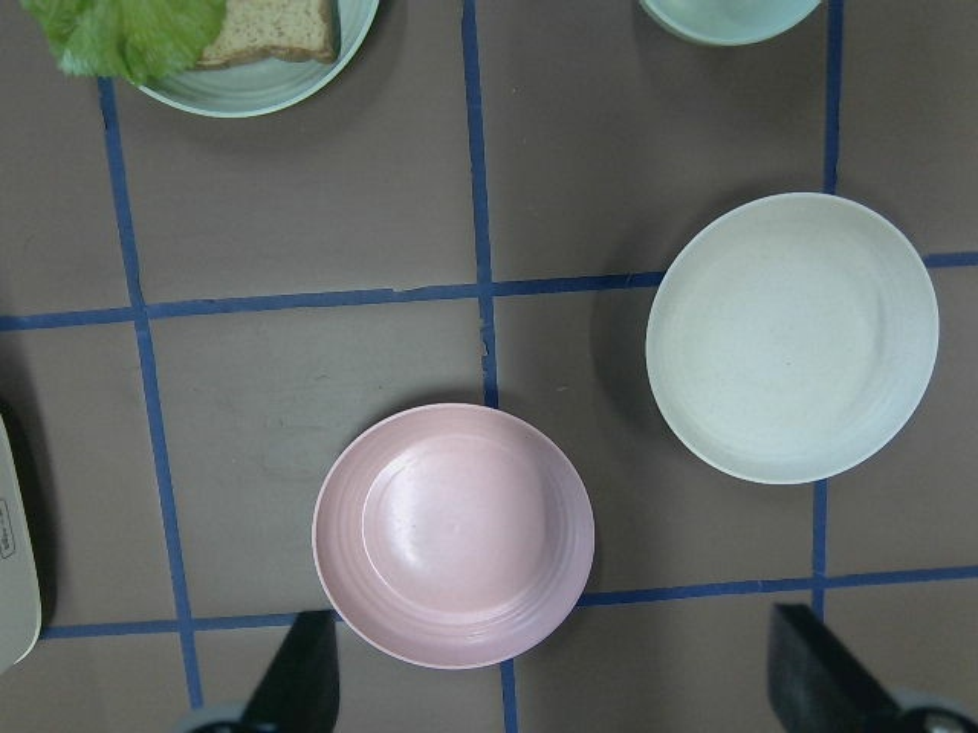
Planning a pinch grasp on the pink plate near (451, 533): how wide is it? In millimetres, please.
207 millimetres
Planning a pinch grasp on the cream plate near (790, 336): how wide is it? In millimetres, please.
204 millimetres
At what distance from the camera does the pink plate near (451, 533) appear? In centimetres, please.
52.9 centimetres
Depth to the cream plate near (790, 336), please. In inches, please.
19.9 inches
